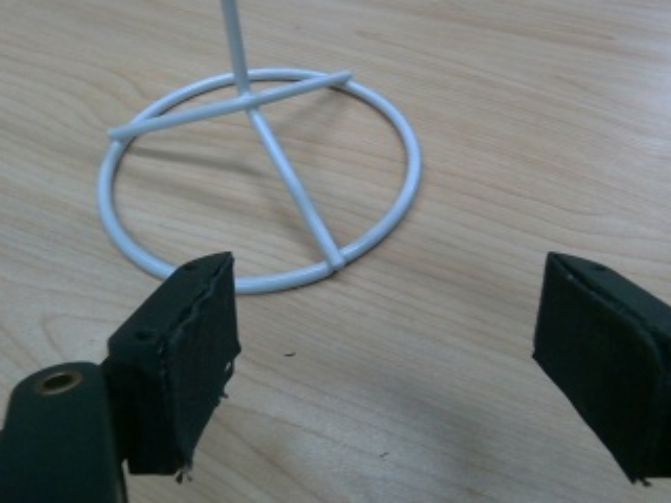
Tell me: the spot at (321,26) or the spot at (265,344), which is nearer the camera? The closer one is the spot at (265,344).
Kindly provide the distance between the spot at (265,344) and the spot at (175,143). Around 11.1 centimetres.
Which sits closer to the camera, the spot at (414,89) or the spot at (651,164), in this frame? Going with the spot at (651,164).
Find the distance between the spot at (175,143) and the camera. It's roughly 20.7 centimetres from the lens.
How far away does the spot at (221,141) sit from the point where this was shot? Depth: 20.7 centimetres.
